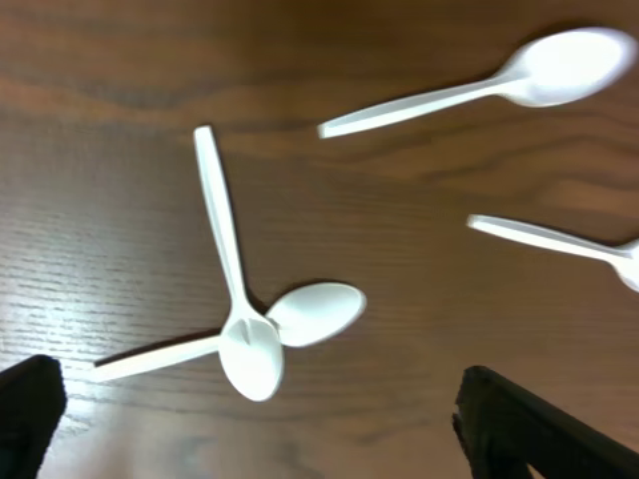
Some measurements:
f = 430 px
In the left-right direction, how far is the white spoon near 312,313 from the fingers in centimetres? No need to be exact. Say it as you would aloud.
Right: three centimetres
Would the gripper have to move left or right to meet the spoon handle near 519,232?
Right
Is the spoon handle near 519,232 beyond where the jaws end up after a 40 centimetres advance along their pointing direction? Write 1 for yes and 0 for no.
0
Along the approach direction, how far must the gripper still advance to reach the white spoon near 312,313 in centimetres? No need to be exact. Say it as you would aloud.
Fifteen centimetres
